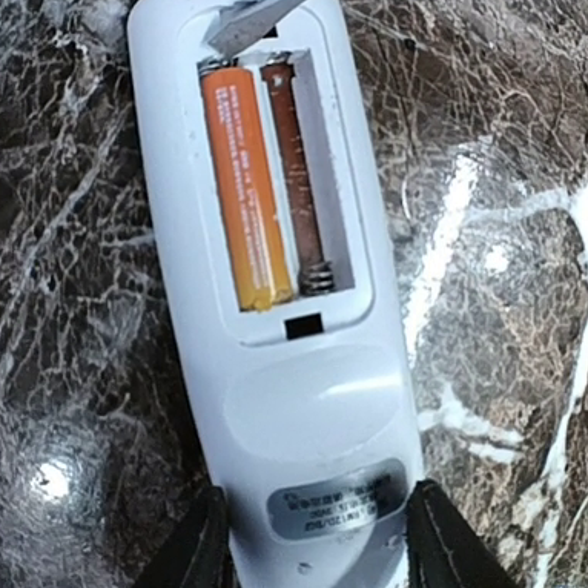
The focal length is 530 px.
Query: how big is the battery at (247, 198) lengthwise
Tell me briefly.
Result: In the real world, the longest dimension of the battery at (247, 198) is about 4.4 centimeters.
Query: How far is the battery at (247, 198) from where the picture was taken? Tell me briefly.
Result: From the lens, the battery at (247, 198) is about 9.1 centimeters away.
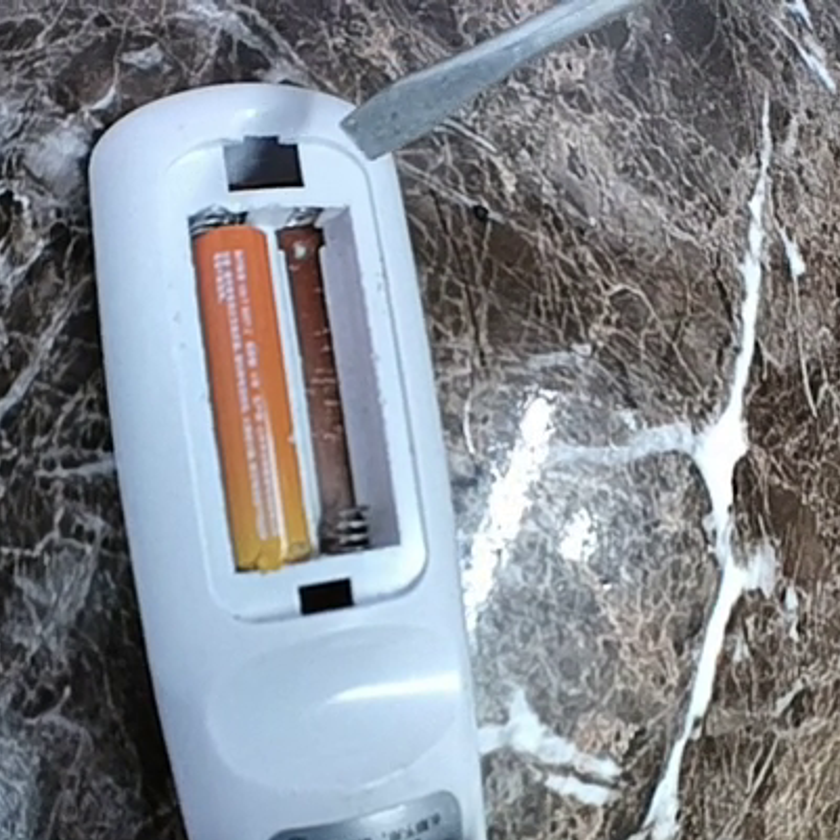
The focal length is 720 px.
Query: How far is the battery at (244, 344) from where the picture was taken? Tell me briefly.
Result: From the lens, the battery at (244, 344) is about 8.7 centimeters away.
